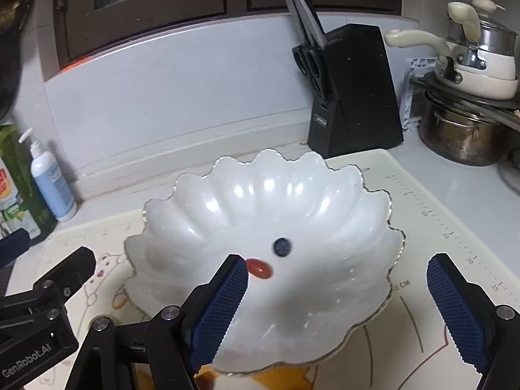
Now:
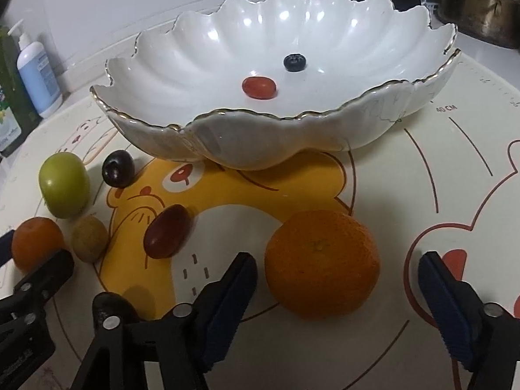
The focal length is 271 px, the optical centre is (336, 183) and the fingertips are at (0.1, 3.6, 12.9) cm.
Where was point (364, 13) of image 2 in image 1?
[336, 194]
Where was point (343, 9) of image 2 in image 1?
[319, 187]
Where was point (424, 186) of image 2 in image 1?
[364, 366]
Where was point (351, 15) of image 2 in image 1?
[325, 194]
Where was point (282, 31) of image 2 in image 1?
[269, 203]
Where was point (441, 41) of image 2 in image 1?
[393, 251]
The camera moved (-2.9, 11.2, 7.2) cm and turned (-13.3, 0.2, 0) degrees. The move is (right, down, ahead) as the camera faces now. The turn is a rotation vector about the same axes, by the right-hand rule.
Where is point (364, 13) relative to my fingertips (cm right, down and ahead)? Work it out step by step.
In image 1: (336, 194)
Lens distortion: too large to triangulate
Depth by eye: about 25.5 cm
Right of the camera: about 3.1 cm
Down from the camera: about -18.7 cm
From the fingertips = (right, down, depth) - fingertips = (3.1, -18.7, 25.5) - (0.1, 3.6, 12.9) = (3.0, -22.3, 12.6) cm
Would closing now pinch that exact spot? no
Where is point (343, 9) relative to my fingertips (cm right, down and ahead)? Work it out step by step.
In image 1: (319, 187)
Lens distortion: too large to triangulate
Depth by eye: about 26.3 cm
Right of the camera: about 0.8 cm
Down from the camera: about -19.7 cm
From the fingertips = (right, down, depth) - fingertips = (0.8, -19.7, 26.3) - (0.1, 3.6, 12.9) = (0.7, -23.3, 13.4) cm
Would closing now pinch that exact spot? no
